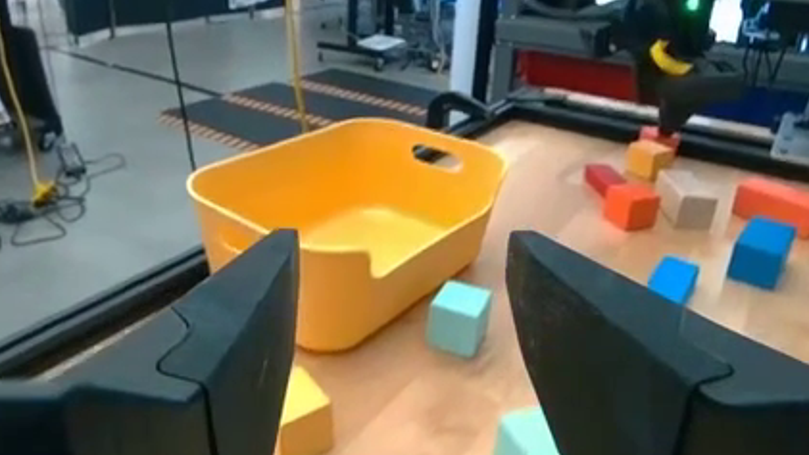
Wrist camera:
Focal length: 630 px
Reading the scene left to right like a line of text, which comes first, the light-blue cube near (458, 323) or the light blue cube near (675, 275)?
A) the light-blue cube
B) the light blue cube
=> A) the light-blue cube
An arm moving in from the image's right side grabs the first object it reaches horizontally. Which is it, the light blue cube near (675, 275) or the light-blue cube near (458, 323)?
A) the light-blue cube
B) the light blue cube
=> B) the light blue cube
